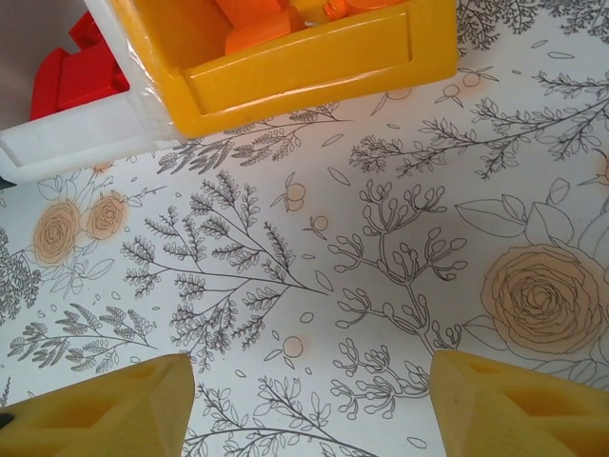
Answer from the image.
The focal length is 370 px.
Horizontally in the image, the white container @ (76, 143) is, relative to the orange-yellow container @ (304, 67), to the left.
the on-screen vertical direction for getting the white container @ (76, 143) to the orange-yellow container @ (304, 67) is up
